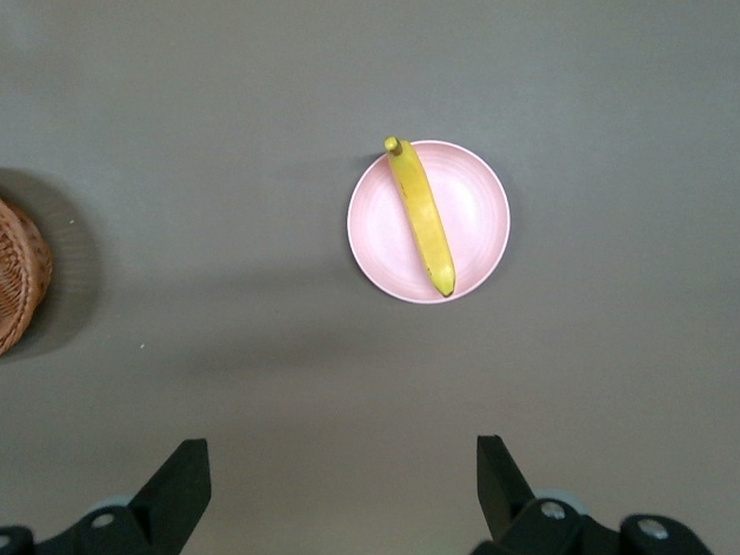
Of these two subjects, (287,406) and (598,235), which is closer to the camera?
(598,235)

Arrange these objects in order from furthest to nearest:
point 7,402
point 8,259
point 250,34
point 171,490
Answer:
point 7,402
point 8,259
point 250,34
point 171,490

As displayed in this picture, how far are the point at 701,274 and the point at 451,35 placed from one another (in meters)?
0.432

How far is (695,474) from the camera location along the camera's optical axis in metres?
0.613

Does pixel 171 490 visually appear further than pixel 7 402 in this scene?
No

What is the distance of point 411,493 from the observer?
2.070 feet

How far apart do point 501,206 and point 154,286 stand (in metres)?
0.455

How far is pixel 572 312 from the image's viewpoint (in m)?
0.583

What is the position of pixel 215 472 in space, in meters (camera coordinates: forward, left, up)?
(0.636, 0.216, -0.274)

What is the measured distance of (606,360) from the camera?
0.591 m

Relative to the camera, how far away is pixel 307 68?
54.8 centimetres

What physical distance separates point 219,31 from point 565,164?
0.449 meters

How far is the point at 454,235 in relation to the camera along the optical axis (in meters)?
0.566

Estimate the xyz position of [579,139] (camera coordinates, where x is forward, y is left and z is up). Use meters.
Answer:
(0.549, -0.255, 0.168)

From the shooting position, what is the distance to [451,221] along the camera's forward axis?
1.851 feet

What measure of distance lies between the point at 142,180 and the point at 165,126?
0.074m

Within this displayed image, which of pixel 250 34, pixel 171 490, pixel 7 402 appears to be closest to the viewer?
pixel 171 490

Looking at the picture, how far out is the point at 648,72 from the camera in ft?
1.752

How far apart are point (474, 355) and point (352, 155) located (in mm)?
301

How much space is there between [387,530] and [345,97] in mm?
589

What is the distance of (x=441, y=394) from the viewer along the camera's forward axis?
1.992 feet

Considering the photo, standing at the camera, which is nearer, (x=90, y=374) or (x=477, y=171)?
(x=477, y=171)

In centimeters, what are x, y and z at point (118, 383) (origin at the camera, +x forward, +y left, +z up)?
(62.1, 34.5, -14.6)
